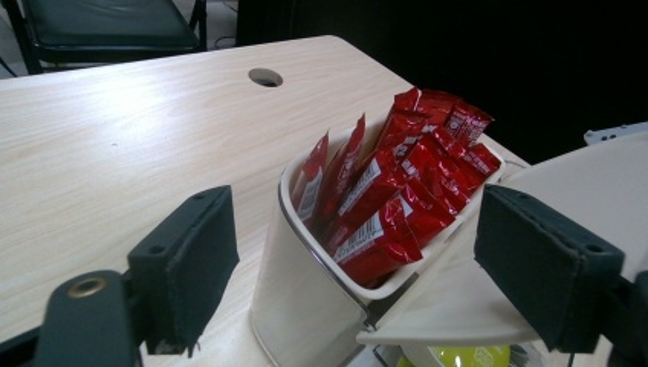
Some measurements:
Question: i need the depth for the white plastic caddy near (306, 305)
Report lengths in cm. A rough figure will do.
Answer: Roughly 15 cm

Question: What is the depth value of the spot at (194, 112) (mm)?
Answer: Roughly 374 mm

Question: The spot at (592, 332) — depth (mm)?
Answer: Roughly 64 mm

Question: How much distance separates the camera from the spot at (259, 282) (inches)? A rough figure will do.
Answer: Roughly 8 in

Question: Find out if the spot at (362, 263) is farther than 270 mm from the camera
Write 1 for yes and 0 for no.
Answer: 0

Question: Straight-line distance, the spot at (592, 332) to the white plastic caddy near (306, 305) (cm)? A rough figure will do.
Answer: Roughly 11 cm

